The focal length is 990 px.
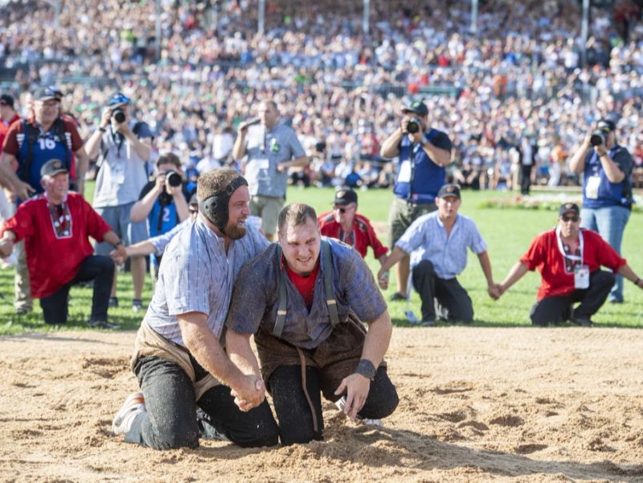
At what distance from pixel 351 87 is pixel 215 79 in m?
5.58

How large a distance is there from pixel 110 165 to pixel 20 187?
1.21 metres

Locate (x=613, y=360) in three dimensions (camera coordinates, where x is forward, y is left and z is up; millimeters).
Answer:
(8904, -2637, -1070)

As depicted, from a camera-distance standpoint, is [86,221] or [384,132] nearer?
[86,221]

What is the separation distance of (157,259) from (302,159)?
3.08 meters

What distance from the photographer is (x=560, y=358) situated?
8.93m

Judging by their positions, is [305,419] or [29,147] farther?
[29,147]

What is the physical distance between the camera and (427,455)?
19.1ft

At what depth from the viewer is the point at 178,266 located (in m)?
5.81

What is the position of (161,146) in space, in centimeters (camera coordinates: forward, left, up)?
(3375, 548, 326)

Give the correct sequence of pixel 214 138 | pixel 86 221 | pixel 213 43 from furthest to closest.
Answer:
pixel 213 43, pixel 214 138, pixel 86 221

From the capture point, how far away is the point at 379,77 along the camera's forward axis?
3865 centimetres

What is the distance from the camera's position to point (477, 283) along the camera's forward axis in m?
14.4

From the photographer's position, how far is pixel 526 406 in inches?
279

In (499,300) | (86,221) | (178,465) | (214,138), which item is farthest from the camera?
(214,138)

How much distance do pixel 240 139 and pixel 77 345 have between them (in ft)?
15.6

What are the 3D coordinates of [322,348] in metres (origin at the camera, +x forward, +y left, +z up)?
(6.29, -0.01, -0.68)

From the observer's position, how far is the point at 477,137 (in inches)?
1354

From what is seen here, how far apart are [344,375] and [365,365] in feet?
1.50

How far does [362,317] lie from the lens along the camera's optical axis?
601cm

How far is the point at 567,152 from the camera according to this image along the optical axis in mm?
32837

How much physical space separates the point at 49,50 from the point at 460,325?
3505 cm

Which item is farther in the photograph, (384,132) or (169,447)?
(384,132)
